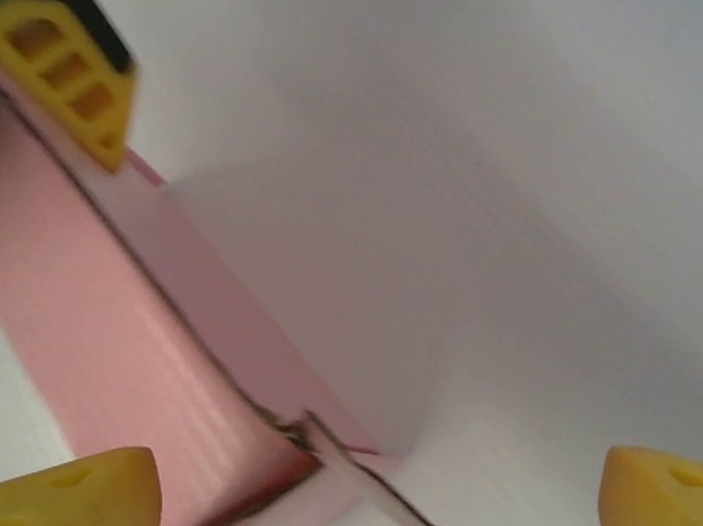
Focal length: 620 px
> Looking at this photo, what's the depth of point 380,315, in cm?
Close to 23.4 centimeters.
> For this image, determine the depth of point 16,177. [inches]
The depth is 5.8 inches.
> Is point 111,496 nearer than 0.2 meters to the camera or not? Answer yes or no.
yes
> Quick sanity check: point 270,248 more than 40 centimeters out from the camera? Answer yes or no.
no
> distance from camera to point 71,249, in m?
That's 0.136 meters.
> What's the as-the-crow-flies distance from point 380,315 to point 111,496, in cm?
I'd say 15.9 centimeters.
